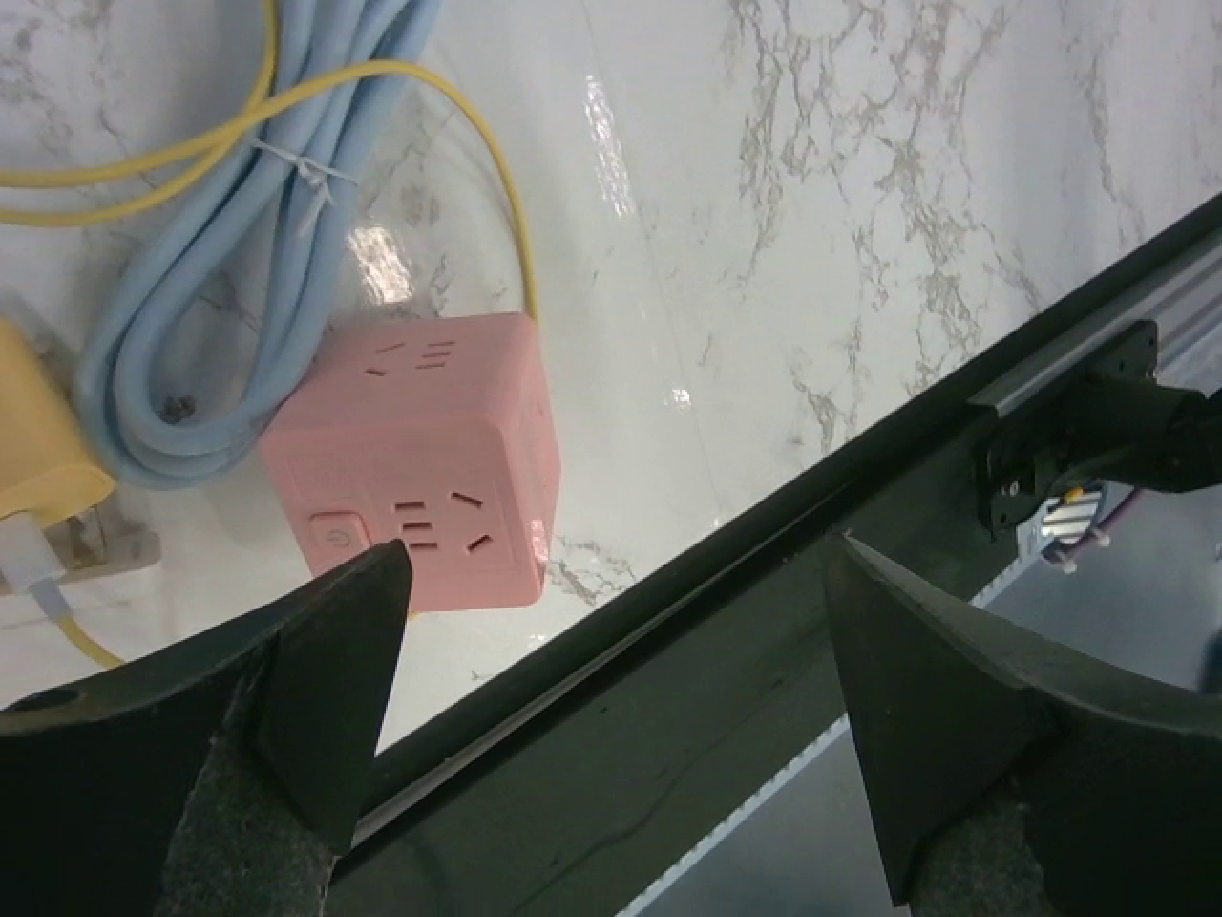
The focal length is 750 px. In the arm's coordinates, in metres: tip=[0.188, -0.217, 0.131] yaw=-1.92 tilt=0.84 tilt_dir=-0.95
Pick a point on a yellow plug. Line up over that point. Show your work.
Yellow plug: pixel (52, 478)
Spot straight below the gripper: (531, 511)
Error right in the image: about -0.095 m
Error up in the image: about 0.013 m
Image right, in the arm's axes = (cos(yaw), sin(yaw)) = (cos(-1.92), sin(-1.92)) = (-0.342, -0.940)
Image up, in the arm's axes = (-sin(yaw), cos(yaw)) = (0.940, -0.342)
Move = error right * image right + error up * image up = -0.095 * (-0.342, -0.940) + 0.013 * (0.940, -0.342) = (0.045, 0.085) m
Target = tip + move = (0.188, -0.217) + (0.045, 0.085) = (0.233, -0.132) m
Distance to move = sqrt(0.045^2 + 0.085^2) = 0.096 m
Already lined up (within 0.02 m)? 0.096 >= 0.02, so no
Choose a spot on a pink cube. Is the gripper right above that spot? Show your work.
Pink cube: pixel (413, 438)
Spot straight below the gripper: (531, 511)
Error right in the image: about -0.026 m
Error up in the image: about 0.020 m
Image right, in the arm's axes = (cos(yaw), sin(yaw)) = (cos(-1.92), sin(-1.92)) = (-0.342, -0.940)
Image up, in the arm's axes = (-sin(yaw), cos(yaw)) = (0.940, -0.342)
Move = error right * image right + error up * image up = -0.026 * (-0.342, -0.940) + 0.020 * (0.940, -0.342) = (0.028, 0.018) m
Target = tip + move = (0.188, -0.217) + (0.028, 0.018) = (0.216, -0.199) m
Distance to move = sqrt(0.028^2 + 0.018^2) = 0.033 m
Lined up (within 0.02 m)? 0.033 >= 0.02, so no
